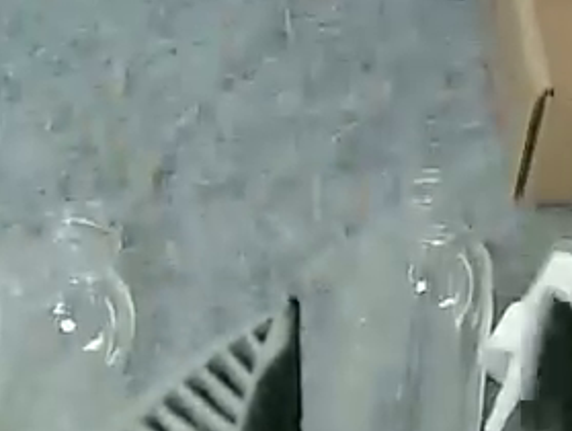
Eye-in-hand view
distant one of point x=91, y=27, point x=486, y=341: point x=91, y=27
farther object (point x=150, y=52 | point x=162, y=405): point x=150, y=52
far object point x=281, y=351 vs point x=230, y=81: point x=230, y=81
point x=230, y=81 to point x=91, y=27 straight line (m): 0.071
